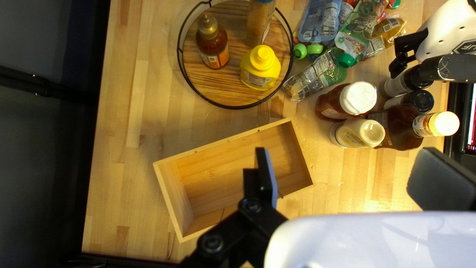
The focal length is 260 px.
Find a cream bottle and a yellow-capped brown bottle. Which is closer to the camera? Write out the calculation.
Cream bottle: pixel (364, 133), depth: about 43.0 cm
Yellow-capped brown bottle: pixel (442, 123), depth: about 36.7 cm
Comparison: 36.7 < 43.0
Closer: yellow-capped brown bottle
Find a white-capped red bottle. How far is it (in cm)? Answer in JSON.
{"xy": [358, 97], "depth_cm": 42.2}
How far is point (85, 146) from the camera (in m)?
0.78
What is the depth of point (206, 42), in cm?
43.2
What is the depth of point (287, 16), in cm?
57.5
